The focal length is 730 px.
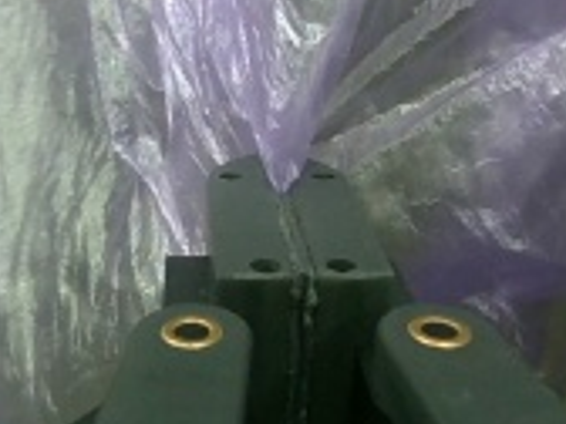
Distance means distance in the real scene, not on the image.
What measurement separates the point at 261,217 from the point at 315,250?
11 mm

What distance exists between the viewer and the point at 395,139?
13.6 centimetres

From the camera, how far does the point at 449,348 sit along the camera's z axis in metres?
0.076

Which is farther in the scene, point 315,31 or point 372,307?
point 315,31

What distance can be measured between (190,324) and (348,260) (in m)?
0.022

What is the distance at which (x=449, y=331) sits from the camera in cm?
8.0

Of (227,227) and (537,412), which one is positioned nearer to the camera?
(537,412)

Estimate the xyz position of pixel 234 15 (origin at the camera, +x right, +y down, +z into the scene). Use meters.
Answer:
(-0.010, -0.040, 0.146)

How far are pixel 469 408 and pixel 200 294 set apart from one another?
3.9cm

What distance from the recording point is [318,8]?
0.141 metres

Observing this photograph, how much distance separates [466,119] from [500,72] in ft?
0.035

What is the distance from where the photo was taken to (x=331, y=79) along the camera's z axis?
0.138m

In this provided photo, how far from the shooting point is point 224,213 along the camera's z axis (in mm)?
100

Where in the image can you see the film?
[439,58]

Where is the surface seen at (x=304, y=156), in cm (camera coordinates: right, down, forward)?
(0.4, -1.0, 13.1)

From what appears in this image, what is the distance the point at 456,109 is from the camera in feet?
0.444

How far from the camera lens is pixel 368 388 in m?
0.083

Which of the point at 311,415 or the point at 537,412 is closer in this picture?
the point at 537,412
